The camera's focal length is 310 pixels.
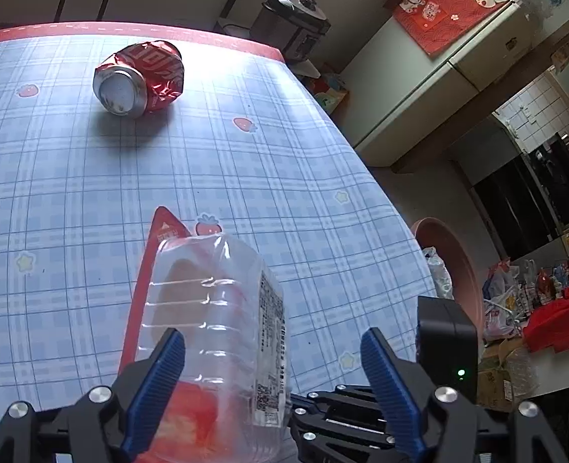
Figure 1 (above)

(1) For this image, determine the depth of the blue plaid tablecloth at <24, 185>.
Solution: 193mm
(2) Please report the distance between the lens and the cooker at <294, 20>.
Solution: 937mm
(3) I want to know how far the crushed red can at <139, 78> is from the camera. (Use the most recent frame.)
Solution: 241mm
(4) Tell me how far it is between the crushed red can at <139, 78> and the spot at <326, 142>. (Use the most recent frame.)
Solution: 251mm
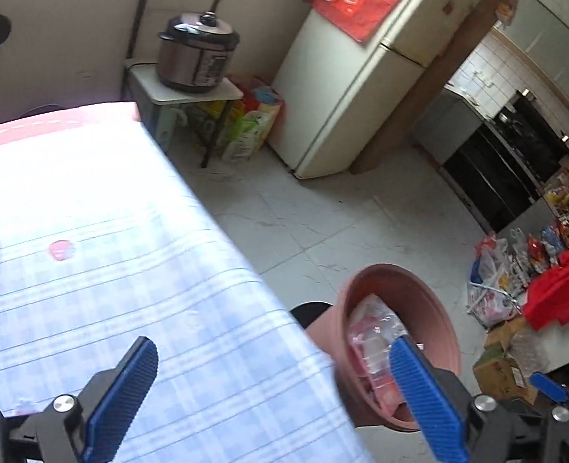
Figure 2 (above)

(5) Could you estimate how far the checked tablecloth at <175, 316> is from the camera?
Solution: 250mm
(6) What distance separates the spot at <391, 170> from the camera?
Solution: 2327mm
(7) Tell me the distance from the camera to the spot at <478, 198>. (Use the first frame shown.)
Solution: 2804mm
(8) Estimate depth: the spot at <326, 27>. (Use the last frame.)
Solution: 1211mm
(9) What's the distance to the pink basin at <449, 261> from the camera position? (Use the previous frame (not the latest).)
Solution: 606mm
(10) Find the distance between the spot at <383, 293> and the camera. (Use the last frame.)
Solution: 497mm
